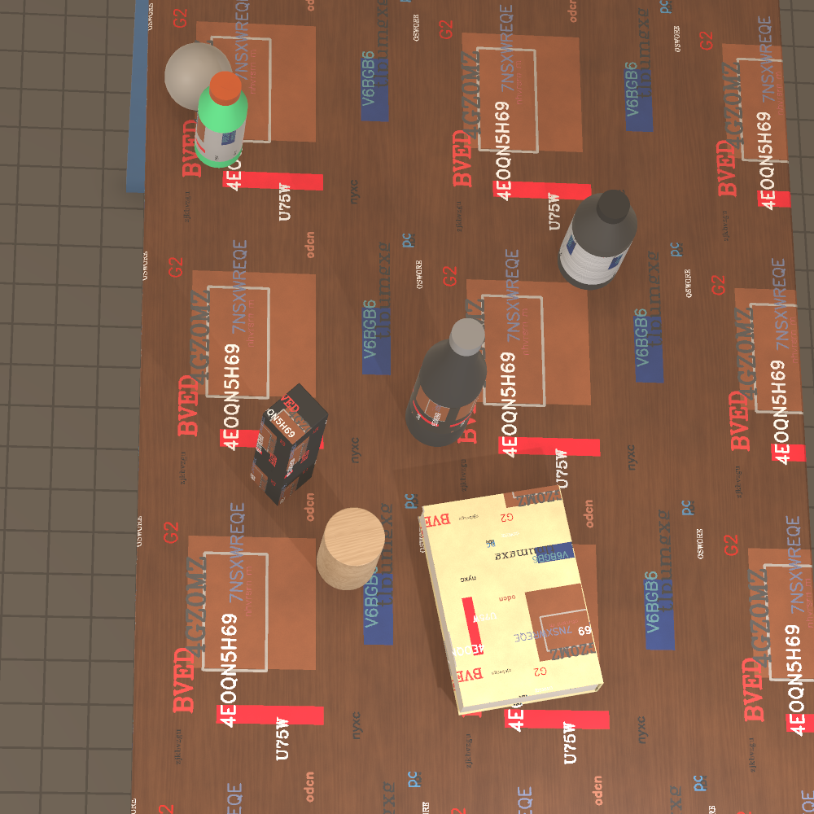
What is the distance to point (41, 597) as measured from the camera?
11.227 feet

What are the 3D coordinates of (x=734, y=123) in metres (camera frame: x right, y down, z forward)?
(0.332, -0.288, 2.880)

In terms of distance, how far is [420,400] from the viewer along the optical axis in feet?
8.687

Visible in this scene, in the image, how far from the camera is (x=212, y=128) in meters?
2.716

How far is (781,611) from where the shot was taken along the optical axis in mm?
2716

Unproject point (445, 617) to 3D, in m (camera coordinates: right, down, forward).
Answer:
(0.036, 0.196, 2.640)

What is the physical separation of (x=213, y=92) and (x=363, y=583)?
483 mm

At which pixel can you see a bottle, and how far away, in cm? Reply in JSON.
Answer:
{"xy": [597, 240], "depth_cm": 270.1}

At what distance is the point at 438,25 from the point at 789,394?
1.693 feet

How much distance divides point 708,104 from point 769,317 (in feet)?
0.773

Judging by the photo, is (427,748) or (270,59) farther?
(270,59)

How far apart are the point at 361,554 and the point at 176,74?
52.2cm

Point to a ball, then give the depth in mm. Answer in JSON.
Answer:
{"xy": [193, 72], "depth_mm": 2759}

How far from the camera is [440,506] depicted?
105.32 inches

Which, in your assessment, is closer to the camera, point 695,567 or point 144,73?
point 695,567

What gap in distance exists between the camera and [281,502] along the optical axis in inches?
105.95

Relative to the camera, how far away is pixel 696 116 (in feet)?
9.442

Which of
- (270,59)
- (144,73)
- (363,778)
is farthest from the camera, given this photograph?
(144,73)

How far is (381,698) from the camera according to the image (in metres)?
2.644
